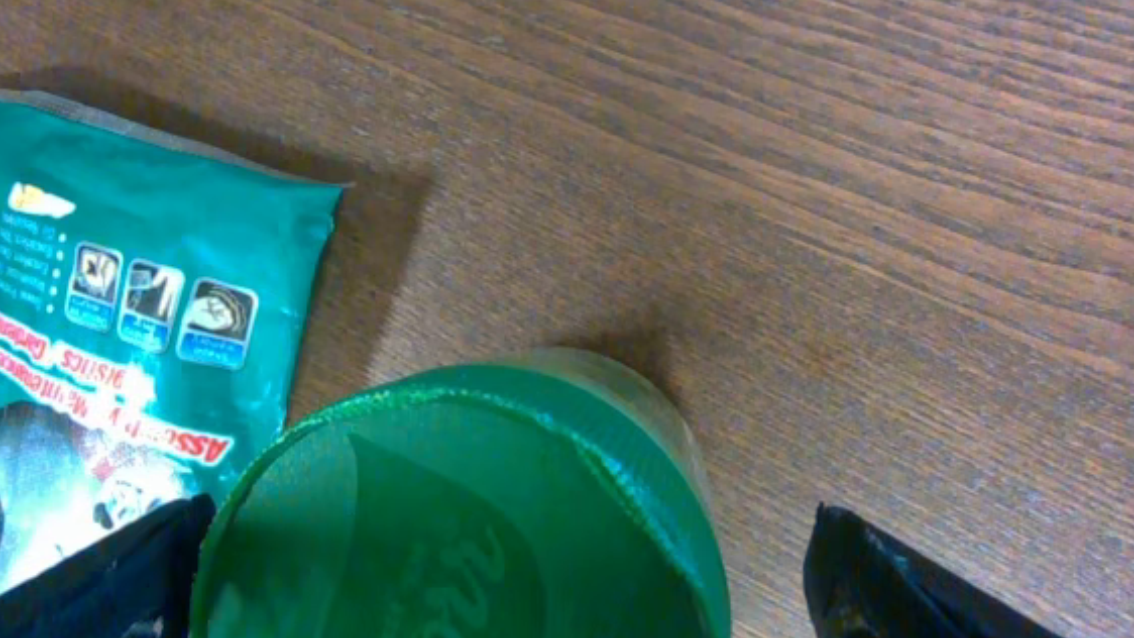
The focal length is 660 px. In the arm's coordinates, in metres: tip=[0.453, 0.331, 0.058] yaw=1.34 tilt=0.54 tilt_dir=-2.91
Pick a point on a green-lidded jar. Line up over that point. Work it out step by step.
Green-lidded jar: pixel (461, 525)
Where the gripper would land: (497, 543)
Error right in the image ≈ 0.002 m
Error up in the image ≈ 0.009 m
Image right, in the arm's axes = (cos(yaw), sin(yaw)) = (cos(1.34), sin(1.34)) = (0.229, 0.973)
Image up, in the arm's axes = (-sin(yaw), cos(yaw)) = (-0.973, 0.229)
Move = error right × image right + error up × image up = 0.002 × (0.229, 0.973) + 0.009 × (-0.973, 0.229) = (-0.008, 0.004) m
Target = tip + move = (0.453, 0.331) + (-0.008, 0.004) = (0.445, 0.335) m
Length of the move = √((-0.008)² + 0.004²) = 0.009 m
Lined up before moving (within 0.02 m)? 0.009 < 0.02, so yes
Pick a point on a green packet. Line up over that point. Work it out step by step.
Green packet: pixel (122, 251)
Where the gripper would land: (497, 543)
Error right in the image ≈ -0.105 m
Error up in the image ≈ 0.049 m
Image right, in the arm's axes = (cos(yaw), sin(yaw)) = (cos(1.34), sin(1.34)) = (0.229, 0.973)
Image up, in the arm's axes = (-sin(yaw), cos(yaw)) = (-0.973, 0.229)
Move = error right × image right + error up × image up = -0.105 × (0.229, 0.973) + 0.049 × (-0.973, 0.229) = (-0.072, -0.091) m
Target = tip + move = (0.453, 0.331) + (-0.072, -0.091) = (0.381, 0.240) m
Length of the move = √((-0.072)² + (-0.091)²) = 0.116 m
Lined up before moving (within 0.02 m)? 0.116 ≥ 0.02, so no
